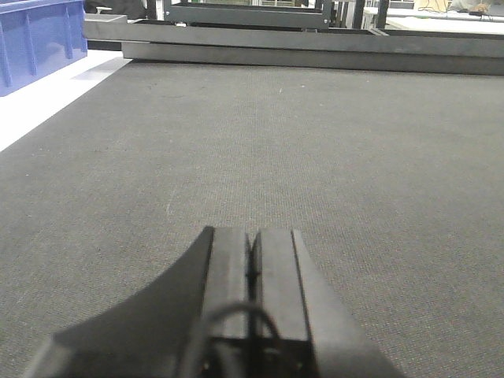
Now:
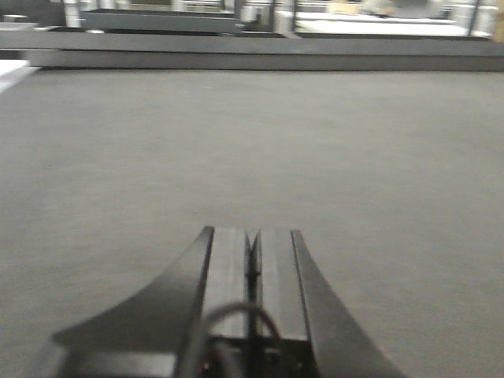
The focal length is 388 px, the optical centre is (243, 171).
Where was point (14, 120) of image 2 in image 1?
[117, 114]
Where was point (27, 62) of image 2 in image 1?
[123, 54]
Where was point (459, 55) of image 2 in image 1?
out of view
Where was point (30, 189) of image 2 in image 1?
[142, 191]
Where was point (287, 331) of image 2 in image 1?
moved
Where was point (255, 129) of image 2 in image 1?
[367, 137]
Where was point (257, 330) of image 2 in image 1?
on the gripper
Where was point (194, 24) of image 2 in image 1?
[279, 18]
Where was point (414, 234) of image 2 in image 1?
out of view
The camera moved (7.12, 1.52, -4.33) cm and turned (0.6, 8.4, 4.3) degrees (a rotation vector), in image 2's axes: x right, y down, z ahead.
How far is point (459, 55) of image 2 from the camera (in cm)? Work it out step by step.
Match in image 1: out of view, so can't triangulate
Depth ≈ 108.1 cm
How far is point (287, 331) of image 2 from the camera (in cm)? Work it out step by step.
Match in image 1: it moved, so can't triangulate
Depth ≈ 8.6 cm
